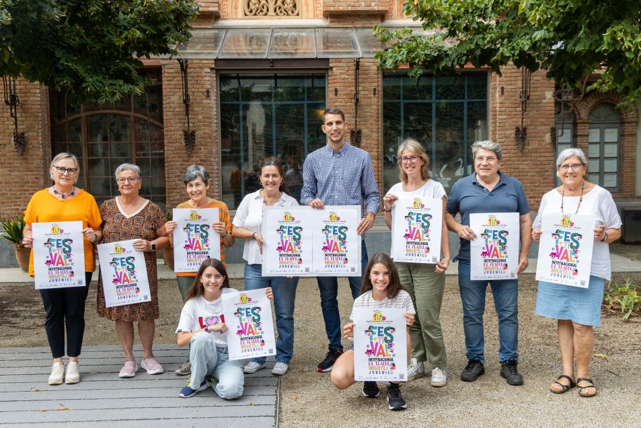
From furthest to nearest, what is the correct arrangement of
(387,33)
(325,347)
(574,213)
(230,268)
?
(230,268), (387,33), (325,347), (574,213)

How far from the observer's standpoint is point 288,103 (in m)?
11.4

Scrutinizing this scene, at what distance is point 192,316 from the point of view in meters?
4.55

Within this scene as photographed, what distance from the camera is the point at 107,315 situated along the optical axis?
4.84 m

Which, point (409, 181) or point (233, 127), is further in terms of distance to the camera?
point (233, 127)

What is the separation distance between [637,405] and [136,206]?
14.2 feet

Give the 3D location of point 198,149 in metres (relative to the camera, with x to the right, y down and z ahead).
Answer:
(-2.42, -1.27, 11.14)

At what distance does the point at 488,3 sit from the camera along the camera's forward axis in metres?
7.16

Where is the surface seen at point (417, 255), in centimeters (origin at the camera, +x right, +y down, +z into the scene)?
(78, 33, 455)

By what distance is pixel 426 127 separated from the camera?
38.1 feet

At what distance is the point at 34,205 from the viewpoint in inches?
186

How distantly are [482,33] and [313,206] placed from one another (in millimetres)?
4278

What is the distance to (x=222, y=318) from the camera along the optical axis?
452cm

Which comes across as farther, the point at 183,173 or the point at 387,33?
the point at 183,173

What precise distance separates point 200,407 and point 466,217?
8.60 feet

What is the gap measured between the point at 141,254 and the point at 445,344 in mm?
3226

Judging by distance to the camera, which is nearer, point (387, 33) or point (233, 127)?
point (387, 33)

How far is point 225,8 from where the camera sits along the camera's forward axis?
11.6m

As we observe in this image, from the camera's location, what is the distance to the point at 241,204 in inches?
199

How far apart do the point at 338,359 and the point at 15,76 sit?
5.50 metres

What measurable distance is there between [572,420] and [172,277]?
728 centimetres

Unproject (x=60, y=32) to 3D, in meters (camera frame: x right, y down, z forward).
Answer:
(-3.06, -2.13, 6.66)

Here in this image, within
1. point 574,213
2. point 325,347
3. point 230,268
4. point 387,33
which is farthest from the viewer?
point 230,268
